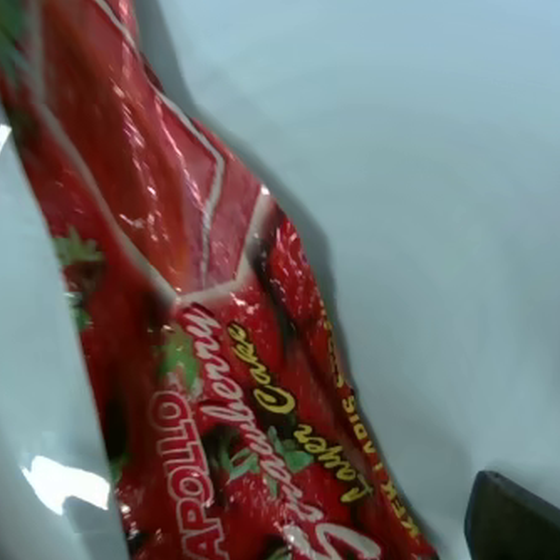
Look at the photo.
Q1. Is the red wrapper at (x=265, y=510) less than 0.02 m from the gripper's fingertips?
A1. Yes.

